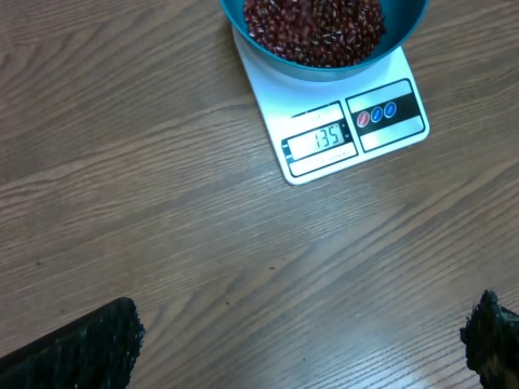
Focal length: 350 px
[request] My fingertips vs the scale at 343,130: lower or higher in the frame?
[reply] lower
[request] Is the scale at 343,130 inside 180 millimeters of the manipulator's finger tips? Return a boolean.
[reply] false
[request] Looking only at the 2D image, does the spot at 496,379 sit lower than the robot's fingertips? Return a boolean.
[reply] true
